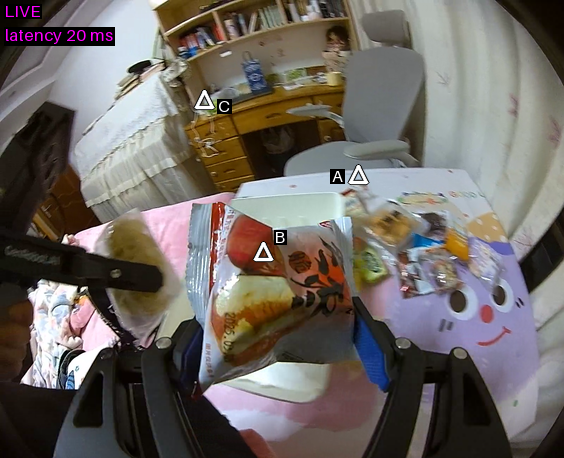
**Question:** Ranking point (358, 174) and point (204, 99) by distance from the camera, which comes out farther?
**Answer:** point (204, 99)

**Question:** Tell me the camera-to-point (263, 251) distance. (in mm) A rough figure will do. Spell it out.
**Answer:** eighty-one millimetres

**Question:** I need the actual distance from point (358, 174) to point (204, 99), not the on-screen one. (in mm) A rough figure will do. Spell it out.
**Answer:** one thousand four hundred sixty-four millimetres

